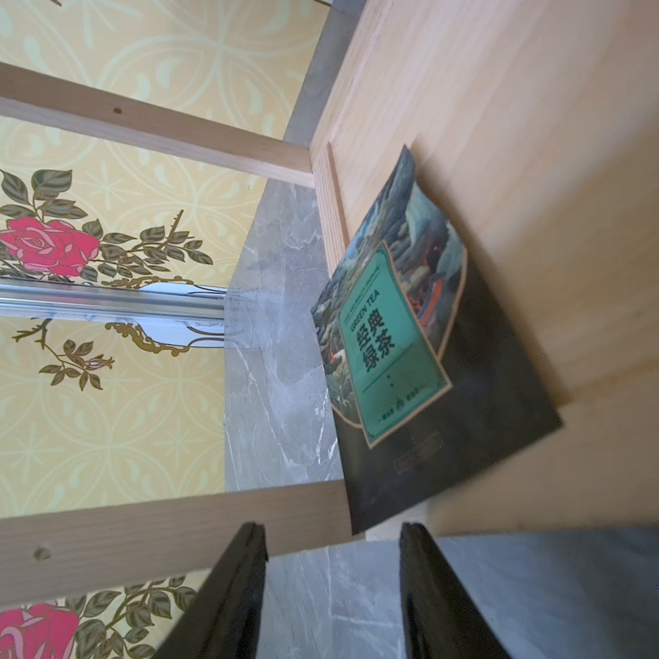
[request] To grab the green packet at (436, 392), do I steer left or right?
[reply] right
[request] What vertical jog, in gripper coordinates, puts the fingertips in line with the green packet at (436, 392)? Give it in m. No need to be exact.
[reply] up: 0.03
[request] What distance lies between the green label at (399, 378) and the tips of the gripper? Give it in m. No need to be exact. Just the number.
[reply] 0.05
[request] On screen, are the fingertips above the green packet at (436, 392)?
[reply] no
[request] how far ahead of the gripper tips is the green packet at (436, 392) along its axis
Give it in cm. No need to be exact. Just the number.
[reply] 2
